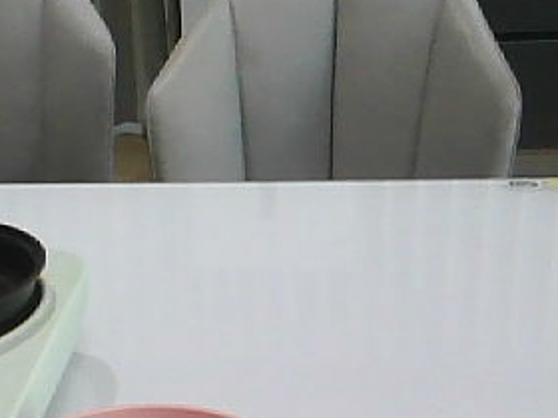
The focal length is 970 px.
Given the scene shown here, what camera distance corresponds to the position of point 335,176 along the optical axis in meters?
1.363

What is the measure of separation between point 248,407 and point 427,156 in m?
0.829

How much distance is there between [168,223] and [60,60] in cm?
97.5

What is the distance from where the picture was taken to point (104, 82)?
166.8cm

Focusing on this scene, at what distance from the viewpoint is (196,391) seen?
53.4 cm

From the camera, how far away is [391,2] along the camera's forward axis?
133.1cm

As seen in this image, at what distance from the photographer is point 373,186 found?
0.885 m

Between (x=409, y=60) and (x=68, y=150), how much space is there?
0.689m

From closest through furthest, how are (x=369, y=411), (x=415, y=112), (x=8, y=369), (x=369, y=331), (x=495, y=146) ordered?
(x=8, y=369), (x=369, y=411), (x=369, y=331), (x=495, y=146), (x=415, y=112)

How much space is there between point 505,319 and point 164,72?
2.538ft

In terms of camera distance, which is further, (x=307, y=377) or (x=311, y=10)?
(x=311, y=10)

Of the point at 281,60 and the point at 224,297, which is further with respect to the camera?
the point at 281,60

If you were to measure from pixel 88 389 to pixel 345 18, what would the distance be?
2.994ft

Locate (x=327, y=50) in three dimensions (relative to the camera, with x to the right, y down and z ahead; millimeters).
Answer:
(66, -214, 1357)

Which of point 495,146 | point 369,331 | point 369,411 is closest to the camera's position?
point 369,411

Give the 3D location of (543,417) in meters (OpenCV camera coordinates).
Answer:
(0.137, 0.108, 0.509)

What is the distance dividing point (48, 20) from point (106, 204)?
0.947 metres

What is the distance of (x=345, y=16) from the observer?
135.3cm

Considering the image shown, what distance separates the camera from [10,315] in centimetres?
47.2

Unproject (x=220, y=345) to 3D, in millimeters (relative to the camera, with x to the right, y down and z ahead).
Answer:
(-36, 83, 587)

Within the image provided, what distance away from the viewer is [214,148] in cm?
130.8

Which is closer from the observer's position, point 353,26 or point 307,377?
point 307,377

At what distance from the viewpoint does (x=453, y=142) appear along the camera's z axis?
1270 millimetres
